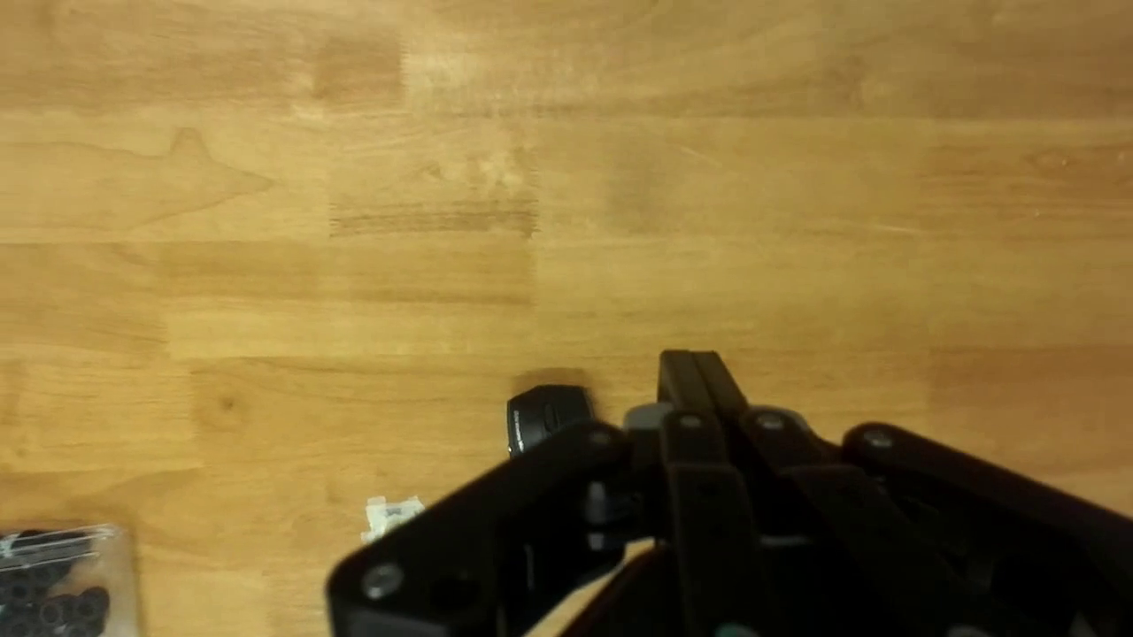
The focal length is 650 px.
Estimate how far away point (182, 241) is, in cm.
42.3
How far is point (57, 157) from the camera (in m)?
0.412
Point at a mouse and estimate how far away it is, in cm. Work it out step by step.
Location: (549, 408)
Endpoints: (507, 429), (586, 391)
Span in pixels = √((586 − 507)² + (429 − 391)²) = 88 px
Physical span ≈ 5.8 cm
Distance = focal length × physical span / span in pixels = 650 × 5.8 / 88 = 42.8 cm
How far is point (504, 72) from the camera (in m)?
0.415
